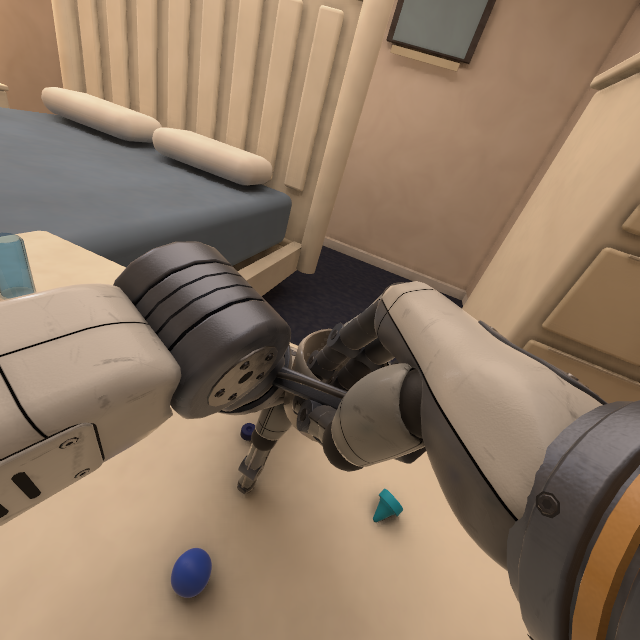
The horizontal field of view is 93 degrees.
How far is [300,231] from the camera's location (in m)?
2.033

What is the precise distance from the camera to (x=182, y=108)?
190.2cm

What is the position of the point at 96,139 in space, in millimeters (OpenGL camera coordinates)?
(-1212, 979, -1645)

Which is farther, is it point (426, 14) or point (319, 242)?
point (426, 14)

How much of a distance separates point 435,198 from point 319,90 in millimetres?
1629

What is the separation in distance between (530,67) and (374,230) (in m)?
1.643

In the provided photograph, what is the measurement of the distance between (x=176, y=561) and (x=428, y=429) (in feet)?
0.748

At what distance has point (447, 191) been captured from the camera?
278.0 cm

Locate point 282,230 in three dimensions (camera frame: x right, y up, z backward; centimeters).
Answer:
(-23.4, 55.8, -189.3)

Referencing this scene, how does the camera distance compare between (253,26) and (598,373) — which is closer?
(598,373)

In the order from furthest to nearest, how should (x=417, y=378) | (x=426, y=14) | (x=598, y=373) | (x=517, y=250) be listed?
1. (x=426, y=14)
2. (x=517, y=250)
3. (x=598, y=373)
4. (x=417, y=378)

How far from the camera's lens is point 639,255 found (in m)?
0.602

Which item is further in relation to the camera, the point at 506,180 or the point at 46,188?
the point at 506,180

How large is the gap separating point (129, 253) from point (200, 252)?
92.4cm

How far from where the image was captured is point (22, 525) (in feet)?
0.716

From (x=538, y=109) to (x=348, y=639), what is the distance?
10.776ft

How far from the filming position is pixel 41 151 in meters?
1.222

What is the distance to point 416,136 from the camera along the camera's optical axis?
267.6 cm

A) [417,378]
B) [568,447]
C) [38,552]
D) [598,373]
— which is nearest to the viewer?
[568,447]

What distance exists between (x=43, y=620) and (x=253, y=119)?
85.07 inches

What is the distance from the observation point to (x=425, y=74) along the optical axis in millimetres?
2476

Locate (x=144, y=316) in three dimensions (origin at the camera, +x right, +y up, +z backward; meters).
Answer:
(-0.065, 0.001, -0.112)

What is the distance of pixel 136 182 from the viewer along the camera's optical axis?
1230 millimetres
